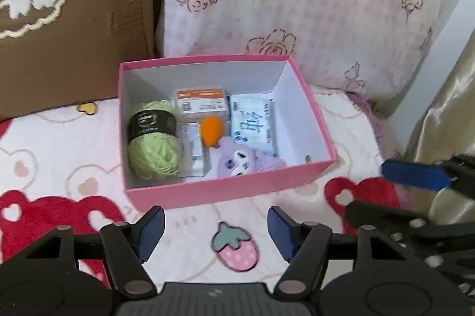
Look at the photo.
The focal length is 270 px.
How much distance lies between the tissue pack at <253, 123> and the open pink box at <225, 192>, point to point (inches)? about 5.9 in
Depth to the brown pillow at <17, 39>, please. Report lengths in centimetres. about 28.2 cm
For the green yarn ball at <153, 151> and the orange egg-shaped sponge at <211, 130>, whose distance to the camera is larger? the orange egg-shaped sponge
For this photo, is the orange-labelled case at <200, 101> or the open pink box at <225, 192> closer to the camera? the open pink box
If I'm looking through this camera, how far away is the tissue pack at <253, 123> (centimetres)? about 45.8 cm
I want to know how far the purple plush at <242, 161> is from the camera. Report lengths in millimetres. about 414 mm
